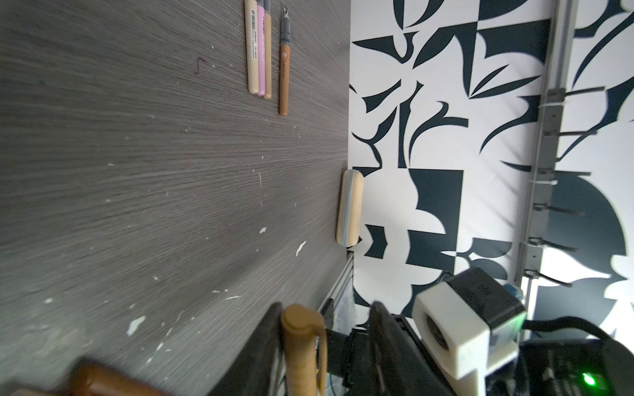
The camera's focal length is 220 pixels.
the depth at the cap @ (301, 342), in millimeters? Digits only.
82
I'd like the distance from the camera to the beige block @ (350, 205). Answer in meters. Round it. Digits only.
0.53
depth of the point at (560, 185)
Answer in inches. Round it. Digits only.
20
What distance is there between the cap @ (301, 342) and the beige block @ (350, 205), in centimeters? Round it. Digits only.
45
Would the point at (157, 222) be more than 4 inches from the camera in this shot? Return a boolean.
true
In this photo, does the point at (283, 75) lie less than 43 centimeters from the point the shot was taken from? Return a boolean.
true
